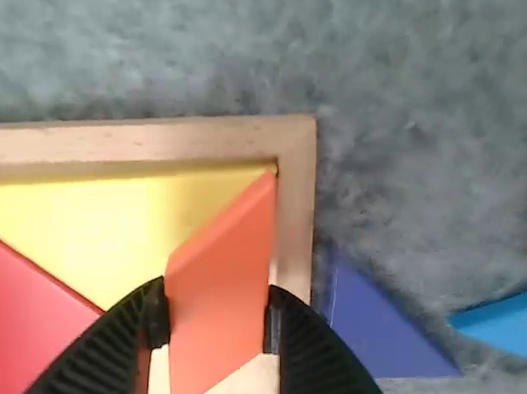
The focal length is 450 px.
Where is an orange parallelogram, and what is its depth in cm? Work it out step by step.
Position in the image: (219, 280)
Edges: (165, 287), (267, 294)
Size in the image = √((267 - 165)² + (294 - 287)²) = 102 px
Actual size ≈ 2.7 cm
Distance from the camera = focal length · actual size / size in the image = 450 · 2.7 / 102 = 11.9 cm
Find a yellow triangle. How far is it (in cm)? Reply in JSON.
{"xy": [96, 221], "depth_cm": 13.1}
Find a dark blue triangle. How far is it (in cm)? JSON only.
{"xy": [369, 330], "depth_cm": 14.4}
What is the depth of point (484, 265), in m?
0.142
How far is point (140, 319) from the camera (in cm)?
10.6
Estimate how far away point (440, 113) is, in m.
0.123
